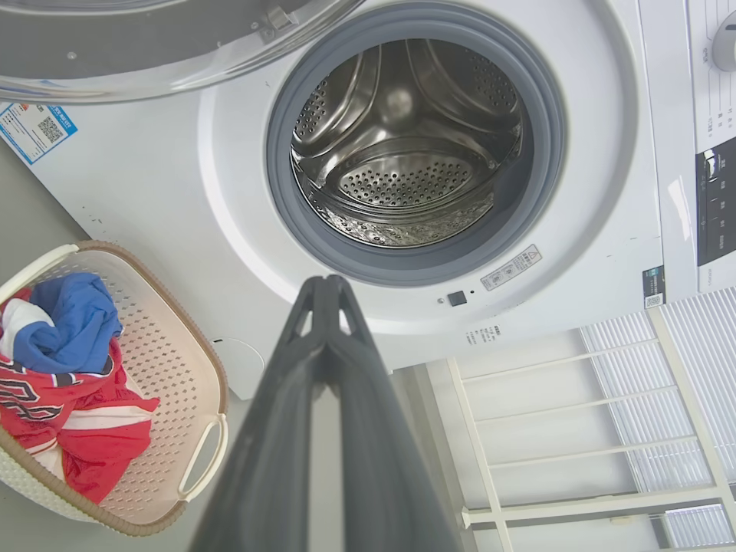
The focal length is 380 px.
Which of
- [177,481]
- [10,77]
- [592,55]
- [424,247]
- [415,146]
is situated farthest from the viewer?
[415,146]

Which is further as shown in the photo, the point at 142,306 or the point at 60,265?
the point at 142,306

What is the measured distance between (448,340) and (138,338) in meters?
0.460

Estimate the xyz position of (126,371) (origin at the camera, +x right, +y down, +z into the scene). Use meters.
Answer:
(-0.367, 0.146, 0.537)

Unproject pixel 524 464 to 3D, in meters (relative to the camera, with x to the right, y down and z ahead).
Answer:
(0.779, 0.947, 1.967)

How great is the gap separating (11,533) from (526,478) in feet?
6.973

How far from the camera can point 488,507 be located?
6.616 feet

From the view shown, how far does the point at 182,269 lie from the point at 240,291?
93 millimetres

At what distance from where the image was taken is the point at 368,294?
57.1cm

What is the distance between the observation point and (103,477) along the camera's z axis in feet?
1.430

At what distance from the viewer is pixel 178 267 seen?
54.2 centimetres

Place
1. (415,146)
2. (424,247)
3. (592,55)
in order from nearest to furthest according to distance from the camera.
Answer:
(592,55), (424,247), (415,146)

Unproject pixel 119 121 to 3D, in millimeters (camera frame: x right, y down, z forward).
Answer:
(-302, -188, 419)

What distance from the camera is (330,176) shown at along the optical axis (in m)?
0.865

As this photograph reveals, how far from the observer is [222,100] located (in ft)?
1.369

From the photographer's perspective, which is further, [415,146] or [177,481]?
[415,146]

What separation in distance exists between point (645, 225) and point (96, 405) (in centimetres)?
70.1

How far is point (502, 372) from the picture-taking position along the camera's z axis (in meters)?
1.941

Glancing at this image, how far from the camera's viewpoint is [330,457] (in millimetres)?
978

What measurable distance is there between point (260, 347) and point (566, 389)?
165.5 centimetres

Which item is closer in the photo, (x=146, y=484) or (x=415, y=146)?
(x=146, y=484)

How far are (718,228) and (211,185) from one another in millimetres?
628

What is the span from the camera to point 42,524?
1.294 ft
